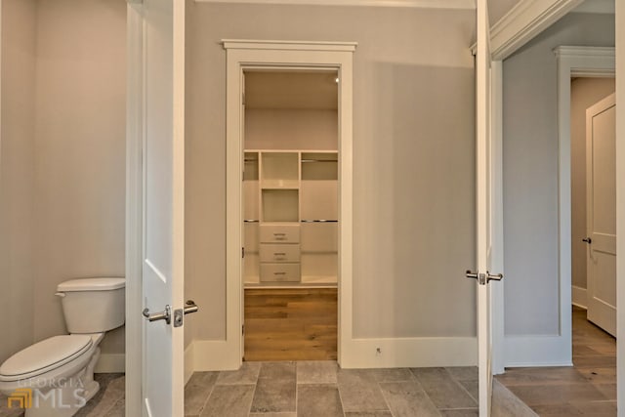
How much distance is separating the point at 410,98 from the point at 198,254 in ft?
6.85

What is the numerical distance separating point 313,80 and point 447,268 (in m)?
2.75

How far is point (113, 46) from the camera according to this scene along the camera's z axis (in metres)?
2.25

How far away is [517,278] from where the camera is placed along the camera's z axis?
2.36 metres

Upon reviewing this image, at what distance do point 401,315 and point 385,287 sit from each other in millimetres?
264

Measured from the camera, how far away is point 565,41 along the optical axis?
2344 mm

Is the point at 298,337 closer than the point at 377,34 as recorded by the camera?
No

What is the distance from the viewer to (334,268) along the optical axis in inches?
197

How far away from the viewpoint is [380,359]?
236cm

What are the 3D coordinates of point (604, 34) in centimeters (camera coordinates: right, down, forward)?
(229, -137, 235)

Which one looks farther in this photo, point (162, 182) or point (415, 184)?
point (415, 184)

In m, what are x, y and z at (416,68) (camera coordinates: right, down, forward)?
(0.84, -1.13, 2.41)

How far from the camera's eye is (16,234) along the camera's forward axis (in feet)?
6.77

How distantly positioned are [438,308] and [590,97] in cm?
316

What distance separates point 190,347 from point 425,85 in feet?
8.98

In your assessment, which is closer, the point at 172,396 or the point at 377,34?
the point at 172,396

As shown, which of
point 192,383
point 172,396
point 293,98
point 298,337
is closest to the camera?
point 172,396

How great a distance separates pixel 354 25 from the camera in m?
2.38

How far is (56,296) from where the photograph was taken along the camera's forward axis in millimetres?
2186

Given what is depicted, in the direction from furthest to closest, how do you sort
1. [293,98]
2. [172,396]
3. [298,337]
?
[293,98] > [298,337] > [172,396]

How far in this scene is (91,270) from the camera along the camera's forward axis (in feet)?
7.36

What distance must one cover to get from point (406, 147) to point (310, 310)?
90.9 inches

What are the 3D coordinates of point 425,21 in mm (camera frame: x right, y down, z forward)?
(909, -1503, 2408)
